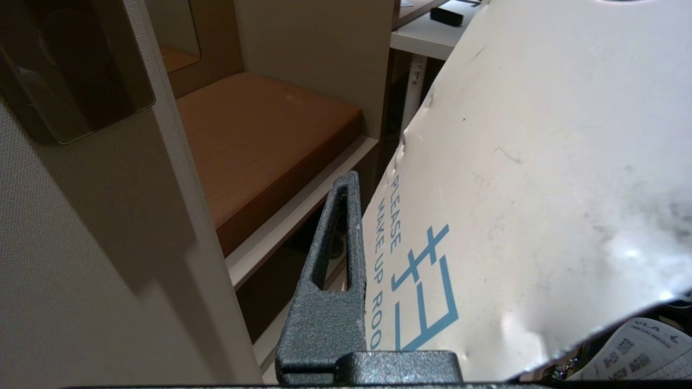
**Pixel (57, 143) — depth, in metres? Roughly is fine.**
0.21 metres

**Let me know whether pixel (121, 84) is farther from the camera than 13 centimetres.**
yes

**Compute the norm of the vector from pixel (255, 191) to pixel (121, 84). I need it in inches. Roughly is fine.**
18 inches

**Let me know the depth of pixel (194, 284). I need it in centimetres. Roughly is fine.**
39 centimetres

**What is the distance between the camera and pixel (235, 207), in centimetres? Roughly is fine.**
65 centimetres

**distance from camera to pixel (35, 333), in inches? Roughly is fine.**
10 inches

